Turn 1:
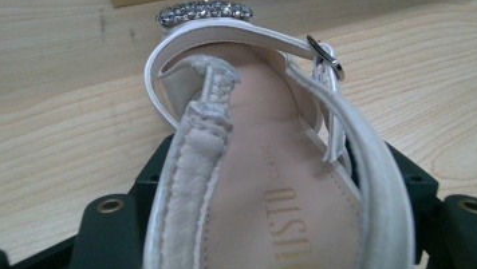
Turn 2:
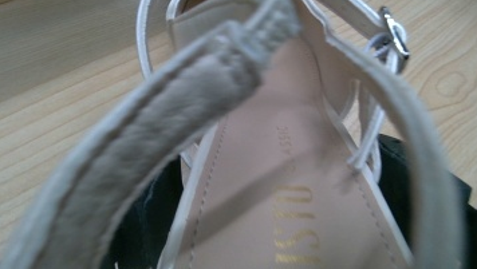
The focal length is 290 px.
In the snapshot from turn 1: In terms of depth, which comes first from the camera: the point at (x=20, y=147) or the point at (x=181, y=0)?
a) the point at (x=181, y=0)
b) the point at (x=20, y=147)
b
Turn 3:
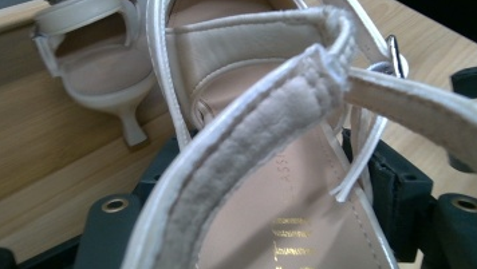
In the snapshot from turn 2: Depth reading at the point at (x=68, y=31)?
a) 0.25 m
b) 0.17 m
b
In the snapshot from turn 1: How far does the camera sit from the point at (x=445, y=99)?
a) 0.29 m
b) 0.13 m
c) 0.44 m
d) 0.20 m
d
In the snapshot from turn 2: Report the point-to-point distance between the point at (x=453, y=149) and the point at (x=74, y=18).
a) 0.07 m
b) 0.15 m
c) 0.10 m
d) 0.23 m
d
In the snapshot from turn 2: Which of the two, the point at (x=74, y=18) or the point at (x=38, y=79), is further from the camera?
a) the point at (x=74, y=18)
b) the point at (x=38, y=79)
a
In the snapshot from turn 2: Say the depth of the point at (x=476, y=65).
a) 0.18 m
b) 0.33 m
a
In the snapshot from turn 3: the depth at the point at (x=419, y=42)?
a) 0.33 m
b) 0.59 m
a
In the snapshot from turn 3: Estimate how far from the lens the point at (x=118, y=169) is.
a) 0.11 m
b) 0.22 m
b
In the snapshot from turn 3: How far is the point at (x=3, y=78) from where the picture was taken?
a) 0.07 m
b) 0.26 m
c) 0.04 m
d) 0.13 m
b
